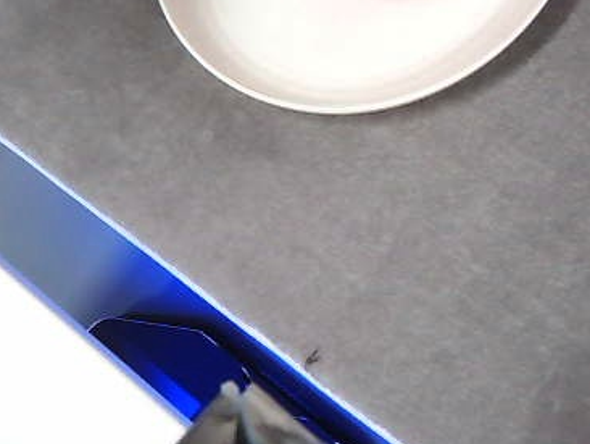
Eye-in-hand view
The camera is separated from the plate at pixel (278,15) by 14.5 in.
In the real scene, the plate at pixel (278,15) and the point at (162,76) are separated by 2.6 in, point to point.
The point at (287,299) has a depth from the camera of 13.1 in.
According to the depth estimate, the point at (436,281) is 12.8 in from the camera.
